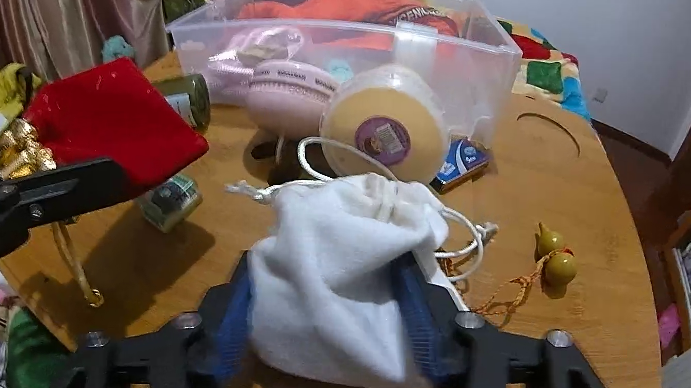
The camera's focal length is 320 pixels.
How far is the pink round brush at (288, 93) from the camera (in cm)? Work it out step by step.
Actual size ≈ 4.3 cm
Edge pixels: (271, 131), (303, 62)
Size in the image = √((303 - 271)² + (131 - 62)²) = 76 px
Distance = focal length × actual size / size in the image = 320 × 4.3 / 76 = 18.1 cm
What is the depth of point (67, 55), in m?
1.24
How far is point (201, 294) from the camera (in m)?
0.14
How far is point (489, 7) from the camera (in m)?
1.40
